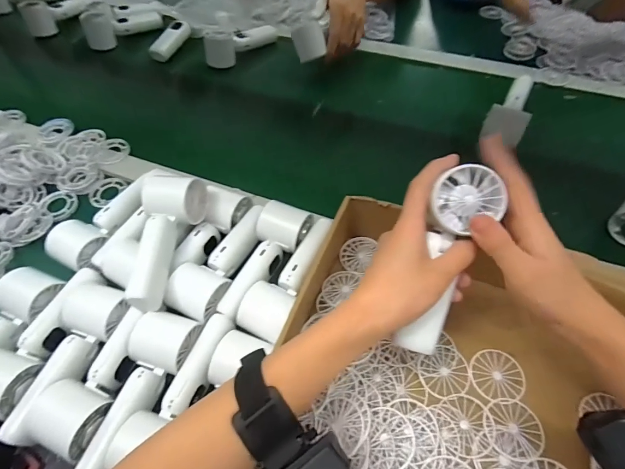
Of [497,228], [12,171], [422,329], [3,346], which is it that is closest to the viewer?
[497,228]

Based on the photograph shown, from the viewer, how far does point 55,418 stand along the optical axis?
326 mm

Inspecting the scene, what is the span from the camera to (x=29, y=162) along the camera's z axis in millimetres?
518

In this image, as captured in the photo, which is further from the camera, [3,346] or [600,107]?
[600,107]

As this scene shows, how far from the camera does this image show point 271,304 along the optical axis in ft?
1.25

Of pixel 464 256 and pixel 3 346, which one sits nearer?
pixel 464 256

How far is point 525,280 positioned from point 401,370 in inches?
6.18

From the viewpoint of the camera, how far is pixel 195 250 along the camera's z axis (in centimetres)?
41.6

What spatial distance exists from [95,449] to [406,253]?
0.31 m

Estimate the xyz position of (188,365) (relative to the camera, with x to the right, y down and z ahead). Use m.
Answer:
(-0.118, 0.124, 0.341)

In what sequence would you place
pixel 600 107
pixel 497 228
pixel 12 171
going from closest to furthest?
pixel 497 228
pixel 12 171
pixel 600 107

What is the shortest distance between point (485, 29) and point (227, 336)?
2.578 feet

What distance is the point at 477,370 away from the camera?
1.175 ft

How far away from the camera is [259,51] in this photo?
764 mm

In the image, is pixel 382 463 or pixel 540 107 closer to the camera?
pixel 382 463

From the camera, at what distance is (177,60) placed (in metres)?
0.76

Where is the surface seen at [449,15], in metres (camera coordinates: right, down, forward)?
(0.307, -0.490, 0.803)

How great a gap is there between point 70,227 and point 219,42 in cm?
44.6

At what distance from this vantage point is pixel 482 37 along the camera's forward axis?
735 mm

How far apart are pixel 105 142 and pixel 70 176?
0.08 meters

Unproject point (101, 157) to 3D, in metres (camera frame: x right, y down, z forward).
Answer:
(-0.326, -0.119, 0.555)

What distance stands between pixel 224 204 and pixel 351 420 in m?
0.28

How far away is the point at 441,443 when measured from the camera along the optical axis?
0.32 meters
